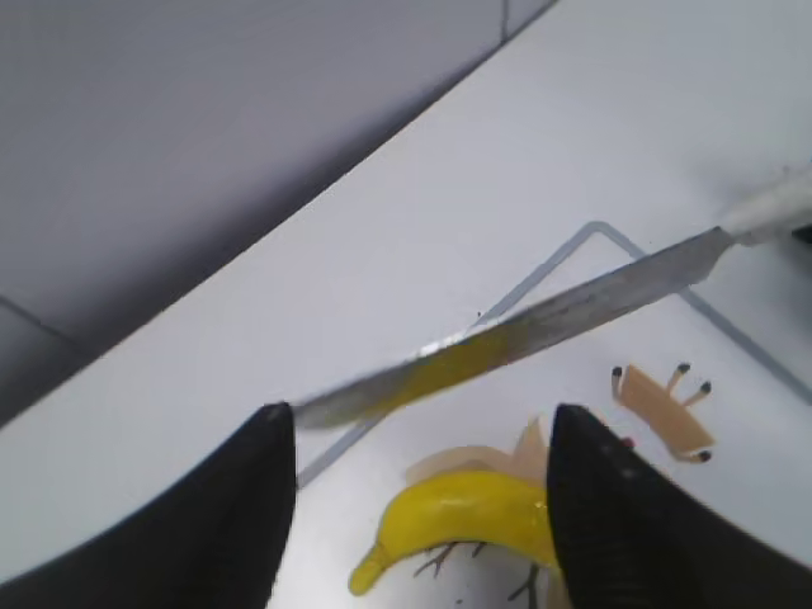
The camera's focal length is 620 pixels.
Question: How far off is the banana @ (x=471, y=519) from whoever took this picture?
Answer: ~0.315m

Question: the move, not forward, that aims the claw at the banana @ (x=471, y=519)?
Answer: 0.028m right, 0.148m down

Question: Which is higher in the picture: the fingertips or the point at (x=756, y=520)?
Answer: the fingertips

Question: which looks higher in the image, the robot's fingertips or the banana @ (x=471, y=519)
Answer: the robot's fingertips

